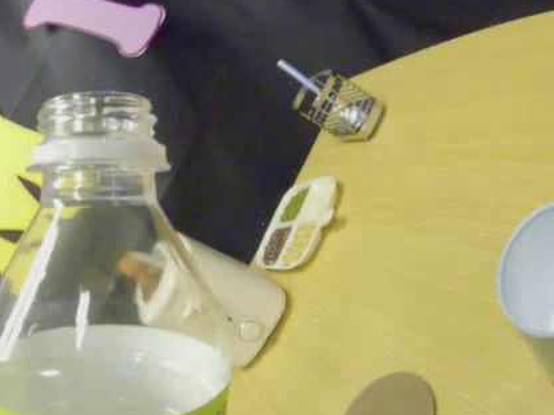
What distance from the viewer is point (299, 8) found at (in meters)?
0.89

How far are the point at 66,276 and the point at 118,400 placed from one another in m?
0.03

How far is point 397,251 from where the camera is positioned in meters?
0.48

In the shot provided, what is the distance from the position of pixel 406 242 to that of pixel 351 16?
73.5 centimetres

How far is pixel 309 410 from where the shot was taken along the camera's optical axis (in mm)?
407

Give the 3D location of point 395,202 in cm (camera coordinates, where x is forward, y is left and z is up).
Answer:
(53.6, -15.5, 1.4)

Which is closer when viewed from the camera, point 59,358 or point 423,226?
point 59,358

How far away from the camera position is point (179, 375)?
8.0 centimetres

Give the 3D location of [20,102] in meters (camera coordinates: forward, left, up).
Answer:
(0.702, 0.459, 0.257)

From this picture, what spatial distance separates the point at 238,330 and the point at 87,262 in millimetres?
461

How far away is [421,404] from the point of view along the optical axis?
11.82 inches

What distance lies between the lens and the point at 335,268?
1.837 feet

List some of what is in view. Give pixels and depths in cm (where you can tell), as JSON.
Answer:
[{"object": "small divided dish", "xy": [299, 223]}, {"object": "small mesh holder", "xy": [339, 103]}, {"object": "bottle", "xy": [104, 391], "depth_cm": 7.0}]

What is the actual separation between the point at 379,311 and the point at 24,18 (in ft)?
2.84

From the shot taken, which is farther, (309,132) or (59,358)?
(309,132)

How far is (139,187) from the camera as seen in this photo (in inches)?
3.82

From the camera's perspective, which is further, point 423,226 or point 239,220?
point 239,220

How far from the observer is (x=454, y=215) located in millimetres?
426
